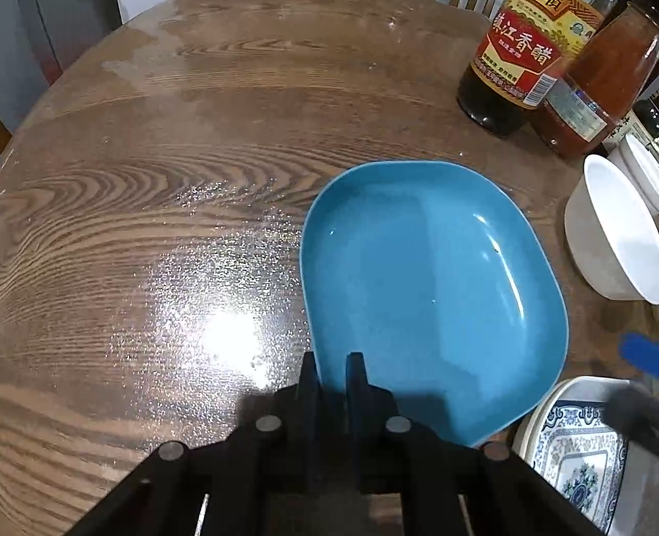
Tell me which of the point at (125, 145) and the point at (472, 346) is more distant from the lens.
point at (125, 145)

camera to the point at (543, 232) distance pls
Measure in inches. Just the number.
7.3

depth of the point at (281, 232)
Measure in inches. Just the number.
6.0

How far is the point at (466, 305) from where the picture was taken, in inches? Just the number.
5.8

